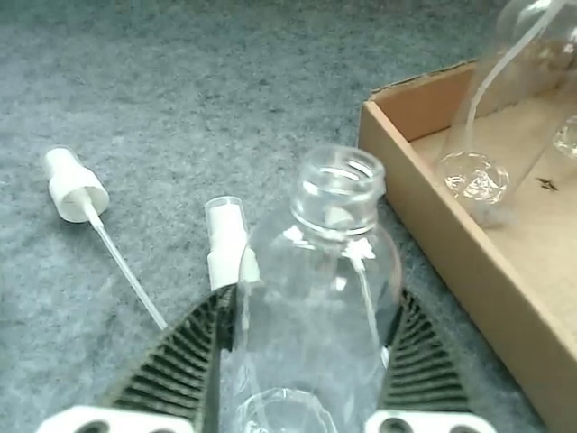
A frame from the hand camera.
**Question:** In this photo, does the spot at (209, 190) lie less than 40 centimetres from the point the shot was taken from? (Y/N)
**Answer:** Y

**Question:** Tell me the distance from the camera to the spot at (428, 327).
**Answer:** 10.2 centimetres

**Question:** What's the depth to the spot at (455, 304)?
**Answer:** 17.9 centimetres

**Question:** Estimate the true distance between the spot at (132, 29) and the spot at (77, 401).
**Answer:** 24.9 centimetres

**Question:** What's the camera's distance to the spot at (132, 29)?
**Answer:** 29.4 centimetres

**Question:** Depth reading at the spot at (77, 401)?
**Answer:** 16.0 centimetres

